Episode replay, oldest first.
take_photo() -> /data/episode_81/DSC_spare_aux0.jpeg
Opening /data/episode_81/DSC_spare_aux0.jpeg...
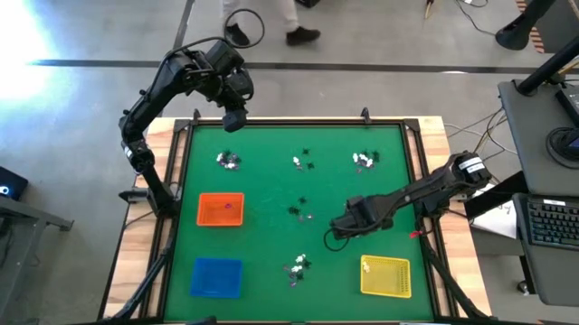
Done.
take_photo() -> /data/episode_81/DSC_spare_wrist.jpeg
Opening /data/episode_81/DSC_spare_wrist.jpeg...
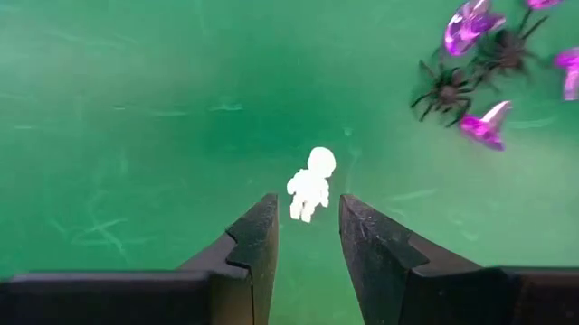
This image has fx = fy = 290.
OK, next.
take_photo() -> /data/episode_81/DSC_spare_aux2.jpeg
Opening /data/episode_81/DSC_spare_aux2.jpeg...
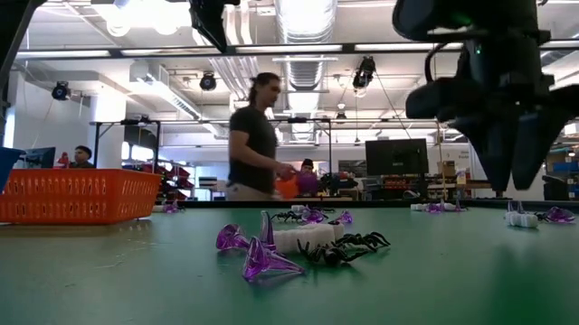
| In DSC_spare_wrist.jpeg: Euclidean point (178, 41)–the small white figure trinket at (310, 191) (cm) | 9.0 |
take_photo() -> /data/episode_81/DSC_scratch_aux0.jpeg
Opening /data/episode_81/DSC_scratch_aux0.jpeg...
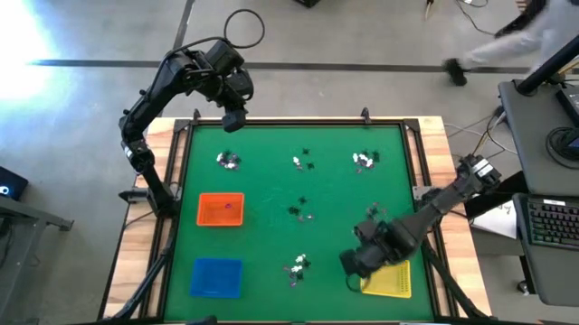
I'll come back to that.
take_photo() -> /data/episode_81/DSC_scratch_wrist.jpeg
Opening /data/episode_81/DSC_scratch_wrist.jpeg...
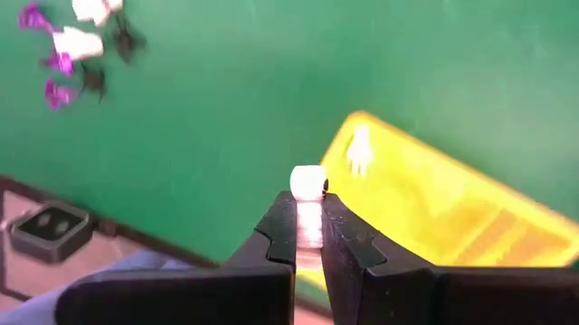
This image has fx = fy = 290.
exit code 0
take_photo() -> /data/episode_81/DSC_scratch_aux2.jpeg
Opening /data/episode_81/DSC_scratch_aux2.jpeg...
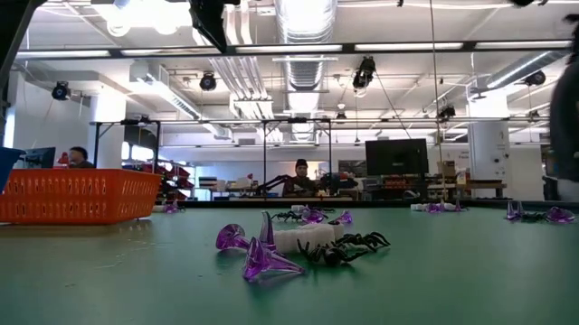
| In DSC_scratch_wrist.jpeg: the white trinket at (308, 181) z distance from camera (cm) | 10.4 |
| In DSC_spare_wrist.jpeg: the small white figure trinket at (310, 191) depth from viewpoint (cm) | 14.6 |
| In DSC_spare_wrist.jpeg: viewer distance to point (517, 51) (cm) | 12.9 |
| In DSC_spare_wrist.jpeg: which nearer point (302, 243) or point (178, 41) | point (178, 41) |
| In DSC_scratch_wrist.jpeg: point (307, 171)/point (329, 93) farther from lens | point (329, 93) |
